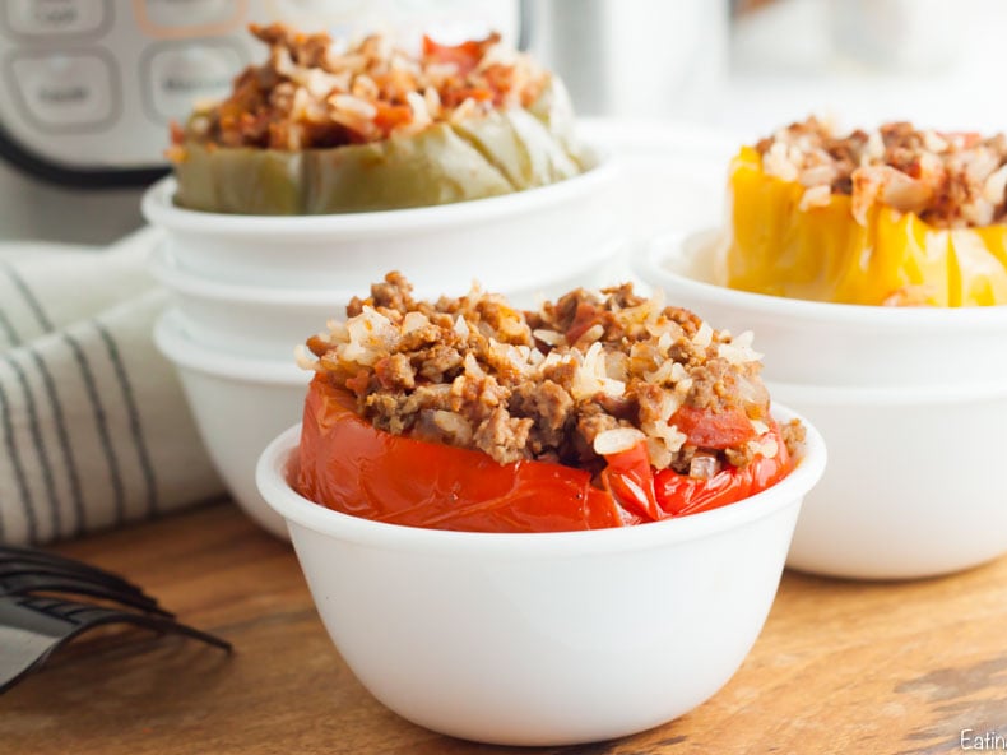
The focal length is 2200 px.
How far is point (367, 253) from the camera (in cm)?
55.8
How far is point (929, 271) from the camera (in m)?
0.524
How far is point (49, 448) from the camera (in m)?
0.607
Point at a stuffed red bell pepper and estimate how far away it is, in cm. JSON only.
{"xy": [532, 415], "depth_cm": 44.5}
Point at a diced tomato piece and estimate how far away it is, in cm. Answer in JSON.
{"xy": [713, 427], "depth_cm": 44.9}
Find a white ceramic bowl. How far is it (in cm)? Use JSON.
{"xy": [542, 610], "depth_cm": 44.0}
